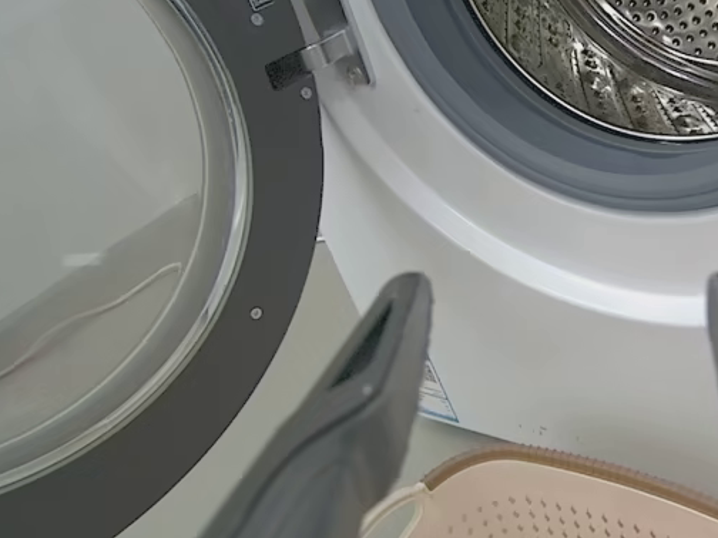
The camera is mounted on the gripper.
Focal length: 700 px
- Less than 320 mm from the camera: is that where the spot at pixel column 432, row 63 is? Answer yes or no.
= no
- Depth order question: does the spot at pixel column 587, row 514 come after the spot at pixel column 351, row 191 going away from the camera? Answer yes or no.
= no
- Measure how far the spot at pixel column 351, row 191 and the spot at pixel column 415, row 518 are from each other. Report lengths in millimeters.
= 260
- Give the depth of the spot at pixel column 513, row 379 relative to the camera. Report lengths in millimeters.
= 616
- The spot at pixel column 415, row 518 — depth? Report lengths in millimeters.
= 530
